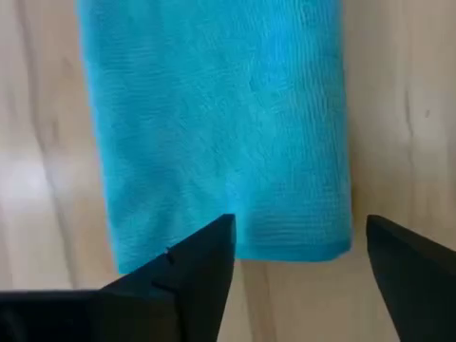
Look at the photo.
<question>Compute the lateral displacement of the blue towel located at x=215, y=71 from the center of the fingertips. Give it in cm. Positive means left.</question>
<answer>+3.4</answer>
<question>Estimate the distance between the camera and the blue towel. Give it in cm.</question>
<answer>12.5</answer>
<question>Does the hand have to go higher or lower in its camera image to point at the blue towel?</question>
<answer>up</answer>
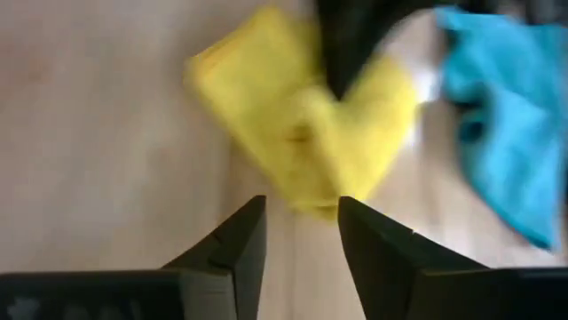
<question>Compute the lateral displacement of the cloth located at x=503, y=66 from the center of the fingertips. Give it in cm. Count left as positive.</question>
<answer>-23.6</answer>
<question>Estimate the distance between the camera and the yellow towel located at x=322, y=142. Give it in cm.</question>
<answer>16.2</answer>
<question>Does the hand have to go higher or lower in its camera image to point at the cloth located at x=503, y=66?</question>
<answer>up</answer>
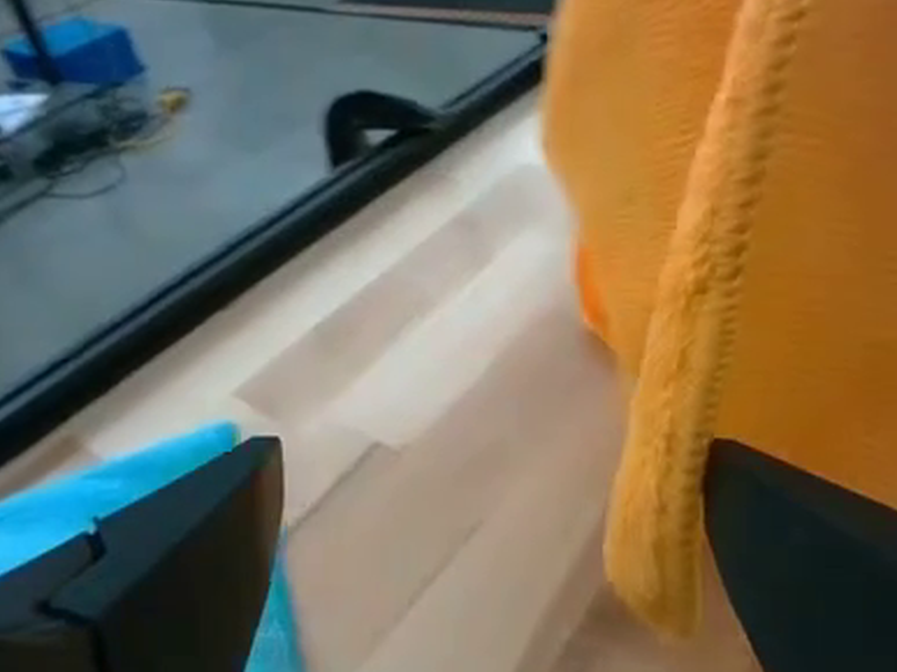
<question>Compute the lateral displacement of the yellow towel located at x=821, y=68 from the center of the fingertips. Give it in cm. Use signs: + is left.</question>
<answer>-4.6</answer>
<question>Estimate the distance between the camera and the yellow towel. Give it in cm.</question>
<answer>10.6</answer>
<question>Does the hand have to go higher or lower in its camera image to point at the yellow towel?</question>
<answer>up</answer>
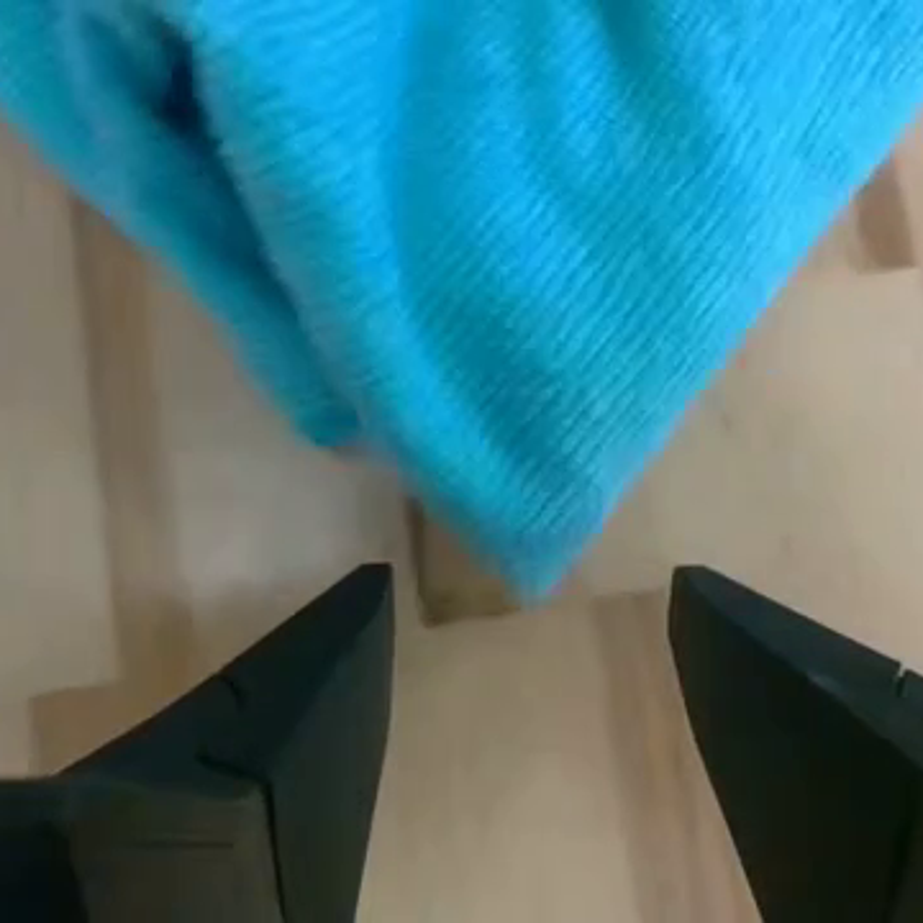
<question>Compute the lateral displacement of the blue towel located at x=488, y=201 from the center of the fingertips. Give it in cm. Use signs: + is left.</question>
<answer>+0.9</answer>
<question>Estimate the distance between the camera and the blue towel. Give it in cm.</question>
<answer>10.3</answer>
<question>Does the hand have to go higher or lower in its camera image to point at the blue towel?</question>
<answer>up</answer>
